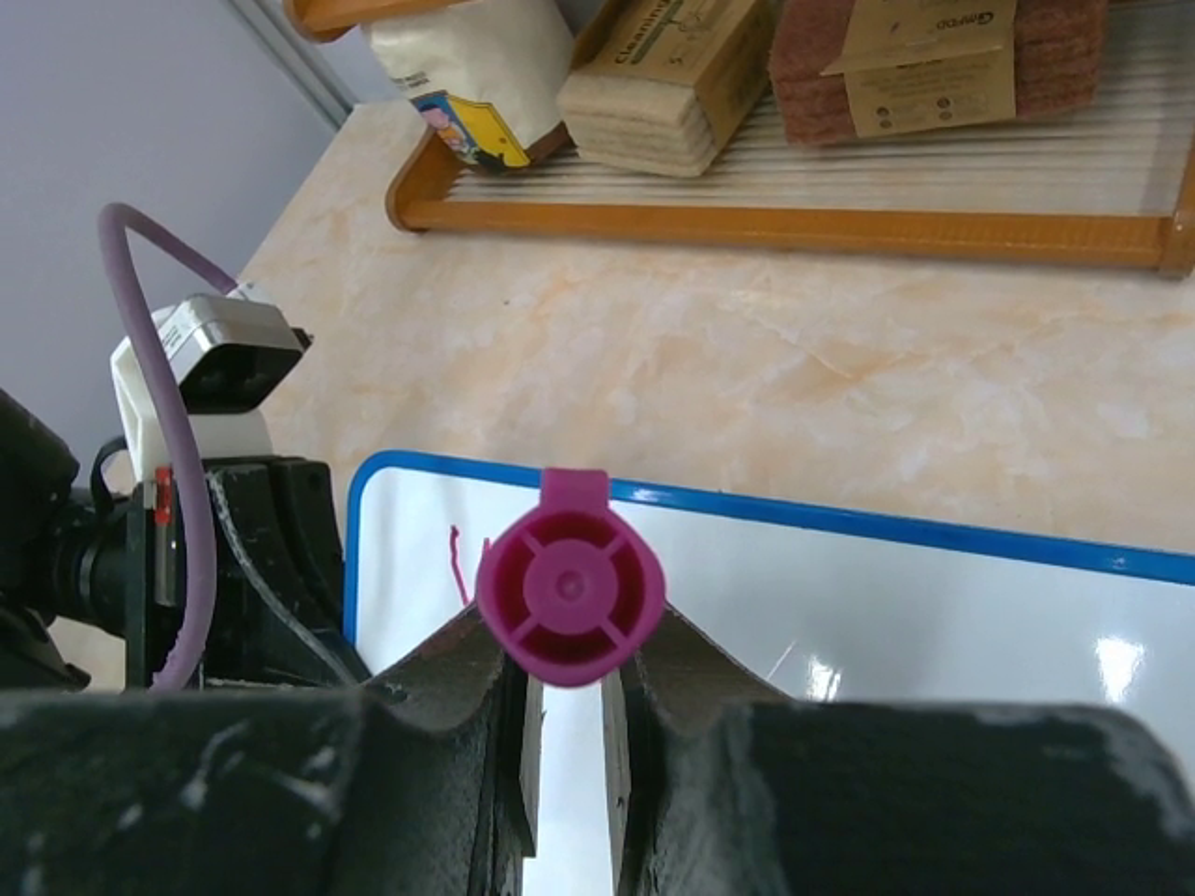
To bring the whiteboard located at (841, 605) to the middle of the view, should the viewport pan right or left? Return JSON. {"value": "right"}
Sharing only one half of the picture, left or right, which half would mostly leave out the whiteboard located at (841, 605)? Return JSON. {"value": "left"}
